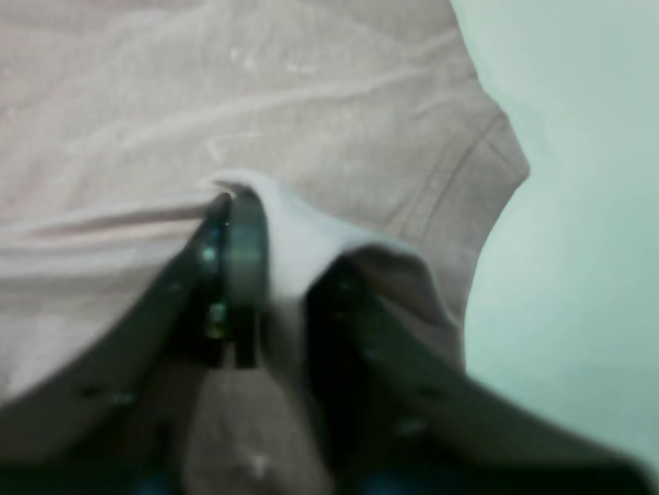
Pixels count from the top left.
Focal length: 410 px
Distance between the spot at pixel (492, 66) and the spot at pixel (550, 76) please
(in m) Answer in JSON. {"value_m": 0.025}
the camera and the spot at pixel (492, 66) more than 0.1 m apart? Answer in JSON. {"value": true}
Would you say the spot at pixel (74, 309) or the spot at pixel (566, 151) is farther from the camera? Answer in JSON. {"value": "spot at pixel (566, 151)"}
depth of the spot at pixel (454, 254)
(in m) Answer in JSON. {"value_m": 0.175}
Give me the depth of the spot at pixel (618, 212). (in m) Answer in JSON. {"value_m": 0.185}
